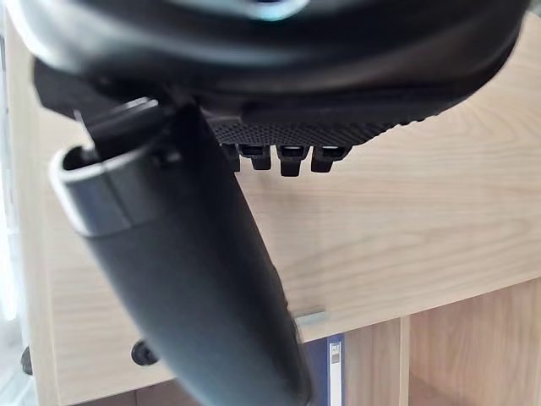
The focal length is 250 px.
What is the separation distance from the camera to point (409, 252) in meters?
0.319

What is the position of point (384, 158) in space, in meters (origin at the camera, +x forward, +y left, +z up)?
(0.295, -0.124, 0.054)

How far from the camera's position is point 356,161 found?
0.281 metres

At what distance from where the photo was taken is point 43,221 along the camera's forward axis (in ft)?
0.615

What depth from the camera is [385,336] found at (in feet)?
1.329

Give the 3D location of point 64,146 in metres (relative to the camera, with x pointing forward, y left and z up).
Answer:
(0.189, 0.158, 0.044)

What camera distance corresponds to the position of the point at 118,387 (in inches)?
8.41

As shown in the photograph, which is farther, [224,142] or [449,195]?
[449,195]

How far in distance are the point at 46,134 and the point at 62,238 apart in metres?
0.078

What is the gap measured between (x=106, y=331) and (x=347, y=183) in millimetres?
260

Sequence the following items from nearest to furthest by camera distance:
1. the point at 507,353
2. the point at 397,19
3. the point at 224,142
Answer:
1. the point at 397,19
2. the point at 224,142
3. the point at 507,353

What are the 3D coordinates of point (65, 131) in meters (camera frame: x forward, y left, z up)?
(0.189, 0.157, 0.055)

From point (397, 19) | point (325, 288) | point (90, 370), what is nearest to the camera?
point (397, 19)

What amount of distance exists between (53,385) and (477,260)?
19.65 inches

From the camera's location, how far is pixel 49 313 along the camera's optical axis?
7.52 inches

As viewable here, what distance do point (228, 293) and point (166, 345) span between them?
0.067ft

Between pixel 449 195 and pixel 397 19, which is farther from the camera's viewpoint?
pixel 449 195

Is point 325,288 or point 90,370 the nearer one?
point 90,370

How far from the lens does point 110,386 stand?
211 millimetres

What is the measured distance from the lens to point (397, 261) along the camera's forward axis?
31.3cm

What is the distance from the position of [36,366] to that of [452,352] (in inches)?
35.52

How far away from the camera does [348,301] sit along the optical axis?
29.1 centimetres

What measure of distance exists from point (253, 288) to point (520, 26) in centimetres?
8.4
